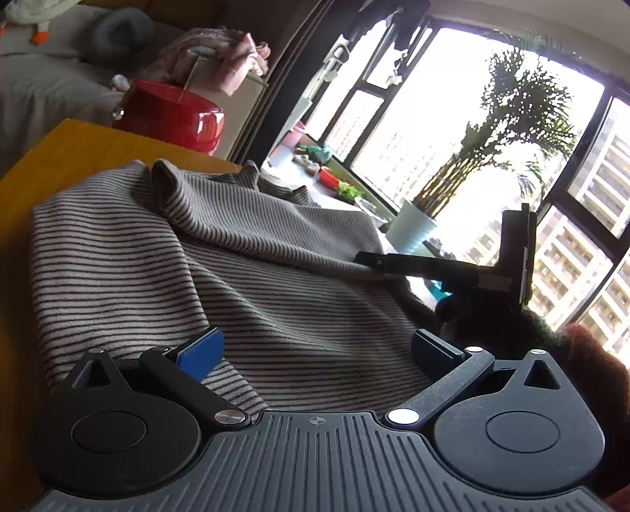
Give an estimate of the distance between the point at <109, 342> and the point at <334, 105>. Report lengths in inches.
Around 159 inches

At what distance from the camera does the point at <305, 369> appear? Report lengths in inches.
Around 7 inches

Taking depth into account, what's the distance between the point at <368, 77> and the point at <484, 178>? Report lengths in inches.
Around 82 inches

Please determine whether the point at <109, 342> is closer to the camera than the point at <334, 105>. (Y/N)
Y

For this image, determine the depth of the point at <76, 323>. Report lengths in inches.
Around 4 inches

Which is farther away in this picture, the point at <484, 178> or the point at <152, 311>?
The point at <484, 178>

